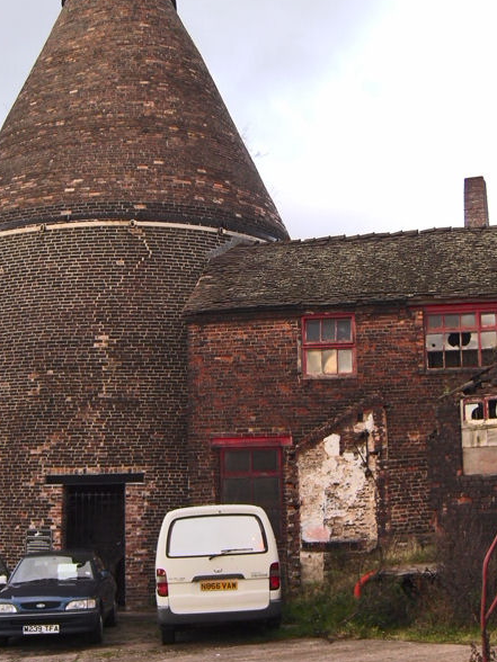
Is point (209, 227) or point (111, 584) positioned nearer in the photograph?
point (111, 584)

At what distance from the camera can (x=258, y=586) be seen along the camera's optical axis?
12740mm

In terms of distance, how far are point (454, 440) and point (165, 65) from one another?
12.7 m

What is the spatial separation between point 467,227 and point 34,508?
11.1 metres

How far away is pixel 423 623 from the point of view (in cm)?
1313

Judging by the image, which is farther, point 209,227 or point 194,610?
point 209,227

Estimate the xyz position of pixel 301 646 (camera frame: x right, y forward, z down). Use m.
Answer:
(0.67, 12.48, 3.99)

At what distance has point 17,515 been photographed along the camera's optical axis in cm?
1976

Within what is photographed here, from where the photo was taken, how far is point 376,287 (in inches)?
759

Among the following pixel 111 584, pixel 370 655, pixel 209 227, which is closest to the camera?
pixel 370 655

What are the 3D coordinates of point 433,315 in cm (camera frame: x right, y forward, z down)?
(357, 1894, -30)

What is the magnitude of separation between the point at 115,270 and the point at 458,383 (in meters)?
7.50

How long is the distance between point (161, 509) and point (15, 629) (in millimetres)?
6826

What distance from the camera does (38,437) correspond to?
20.0 metres

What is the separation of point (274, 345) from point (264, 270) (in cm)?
219

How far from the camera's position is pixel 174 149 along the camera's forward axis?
22.4 metres

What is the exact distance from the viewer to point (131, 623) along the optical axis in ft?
53.9

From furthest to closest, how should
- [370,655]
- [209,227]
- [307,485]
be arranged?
[209,227] > [307,485] > [370,655]

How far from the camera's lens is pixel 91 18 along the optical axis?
2442cm

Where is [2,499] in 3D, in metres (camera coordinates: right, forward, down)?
(-5.03, 19.94, 3.45)

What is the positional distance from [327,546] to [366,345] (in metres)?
3.89

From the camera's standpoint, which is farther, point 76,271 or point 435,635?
point 76,271

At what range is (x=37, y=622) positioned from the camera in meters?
12.9
